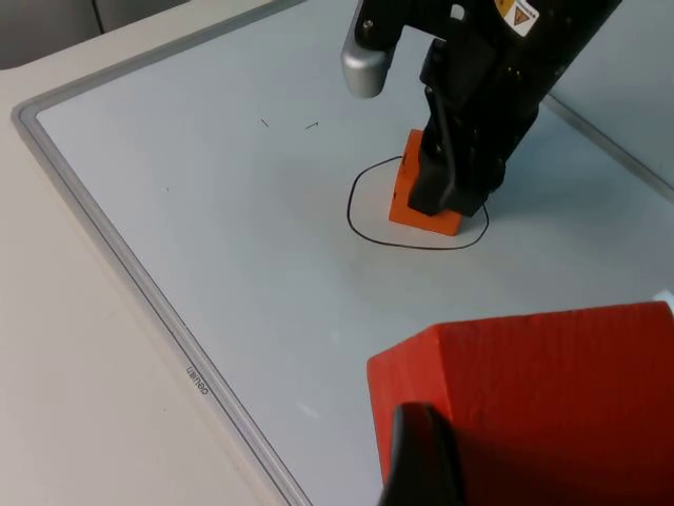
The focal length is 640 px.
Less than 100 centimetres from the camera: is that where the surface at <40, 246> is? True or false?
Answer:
true
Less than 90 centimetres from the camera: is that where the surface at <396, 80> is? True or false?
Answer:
true
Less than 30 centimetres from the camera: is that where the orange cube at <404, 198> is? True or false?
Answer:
false
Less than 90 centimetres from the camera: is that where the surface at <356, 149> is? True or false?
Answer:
true
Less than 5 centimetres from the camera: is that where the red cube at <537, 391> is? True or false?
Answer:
false
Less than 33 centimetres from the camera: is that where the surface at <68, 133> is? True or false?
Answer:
false
